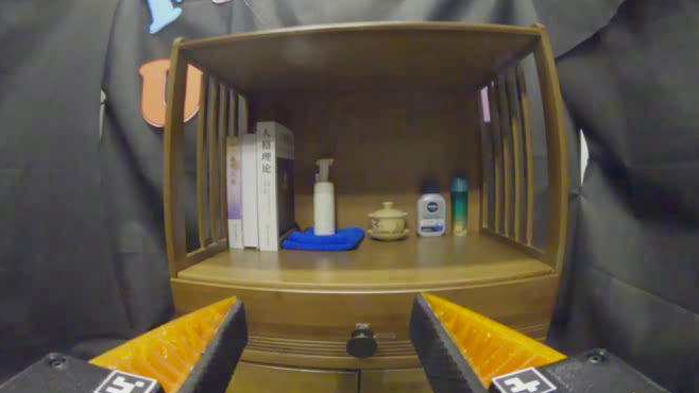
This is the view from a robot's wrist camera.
(1) In terms of distance to the camera, which is greater: the white pump bottle at (325,198) or the brown wooden cabinet at (363,256)?
Solution: the white pump bottle
(2) Between the countertop stand upright books at (262,187) and pixel (363,301), which is at greater depth?
Solution: the countertop stand upright books at (262,187)
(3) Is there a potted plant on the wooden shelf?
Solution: No, there is no potted plant on the shelf.
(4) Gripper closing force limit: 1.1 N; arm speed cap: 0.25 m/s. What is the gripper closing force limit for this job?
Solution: 1.1 N
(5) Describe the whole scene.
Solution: A brown wooden cabinet with an open shelf stands in front of dark cloth. The shelf holds upright books, a white pump bottle on a blue cloth, a lidded cup on a saucer and two other bottles. Two orange and black gripper jaws reach in from the bottom, on either side of a dark round knob.
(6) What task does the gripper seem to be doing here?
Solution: Possibly opening a drawer
